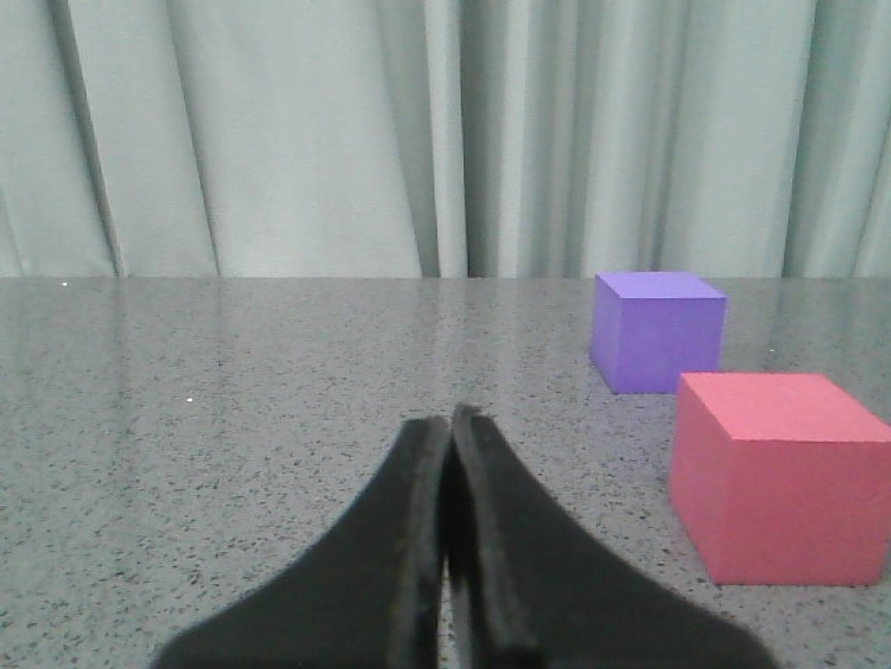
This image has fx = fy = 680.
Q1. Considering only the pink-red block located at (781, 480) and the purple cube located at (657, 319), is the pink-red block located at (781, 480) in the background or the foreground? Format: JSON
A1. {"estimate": "the foreground"}

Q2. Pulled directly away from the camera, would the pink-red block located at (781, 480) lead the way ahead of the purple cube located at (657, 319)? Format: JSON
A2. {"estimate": "no"}

